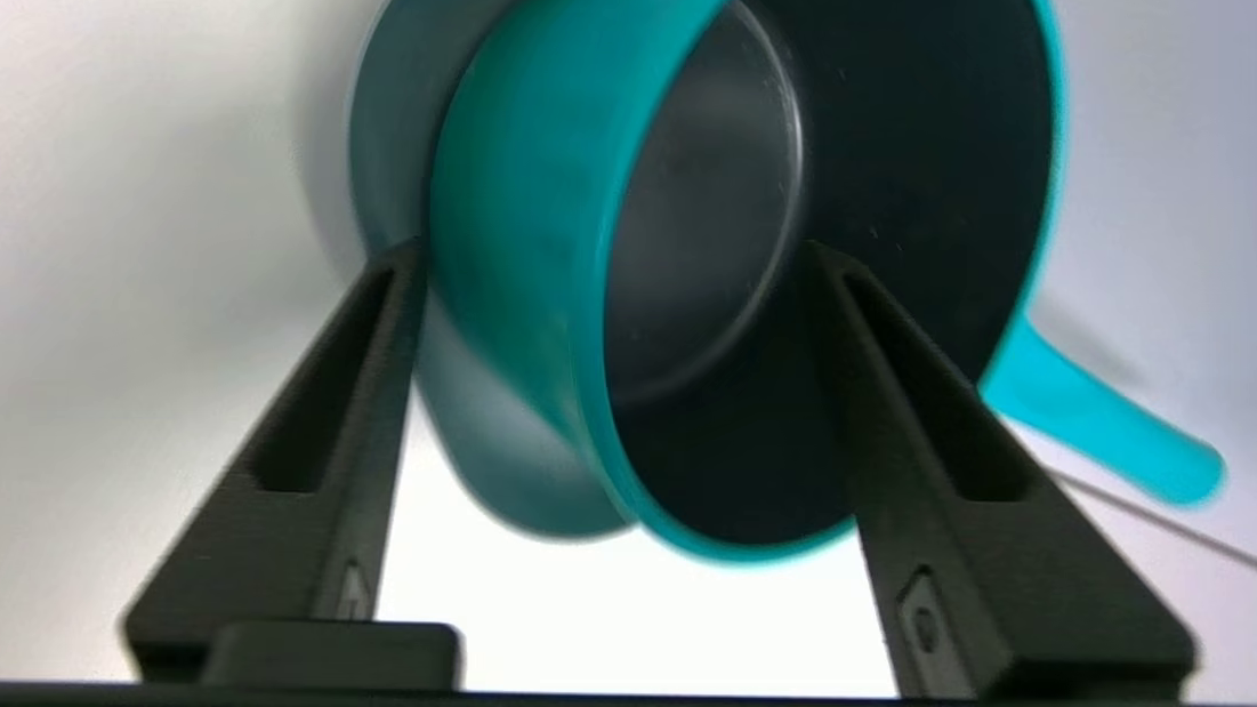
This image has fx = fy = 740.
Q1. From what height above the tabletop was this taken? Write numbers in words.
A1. six inches

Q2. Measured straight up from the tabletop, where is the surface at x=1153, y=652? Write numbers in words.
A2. five inches

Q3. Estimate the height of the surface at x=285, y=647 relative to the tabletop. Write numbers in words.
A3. four inches

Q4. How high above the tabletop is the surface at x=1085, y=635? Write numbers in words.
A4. five inches

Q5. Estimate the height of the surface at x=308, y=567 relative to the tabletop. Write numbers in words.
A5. three inches

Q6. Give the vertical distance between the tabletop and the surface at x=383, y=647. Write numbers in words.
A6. four inches

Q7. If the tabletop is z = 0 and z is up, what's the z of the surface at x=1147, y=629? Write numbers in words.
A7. five inches

